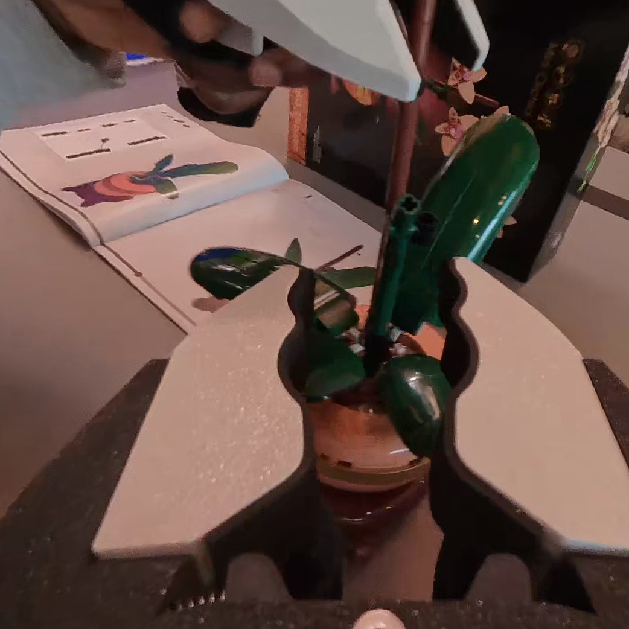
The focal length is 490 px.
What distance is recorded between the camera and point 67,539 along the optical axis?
68mm

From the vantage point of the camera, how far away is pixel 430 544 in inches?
8.29

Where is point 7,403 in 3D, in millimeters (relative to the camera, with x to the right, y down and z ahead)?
(-142, 42, 259)

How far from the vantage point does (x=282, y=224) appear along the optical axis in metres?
0.390

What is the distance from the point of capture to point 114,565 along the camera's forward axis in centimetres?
6.5

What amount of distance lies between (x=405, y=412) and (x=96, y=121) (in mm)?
469

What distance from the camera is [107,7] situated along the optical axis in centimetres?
18.7

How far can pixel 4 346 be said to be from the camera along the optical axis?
0.935 ft

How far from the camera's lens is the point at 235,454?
76 mm

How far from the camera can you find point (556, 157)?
0.291 metres

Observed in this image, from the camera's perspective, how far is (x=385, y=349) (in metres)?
0.177

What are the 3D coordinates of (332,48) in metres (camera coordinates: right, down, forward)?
(0.005, -0.059, 0.107)

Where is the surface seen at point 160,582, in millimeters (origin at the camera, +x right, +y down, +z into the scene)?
(-17, 32, 62)
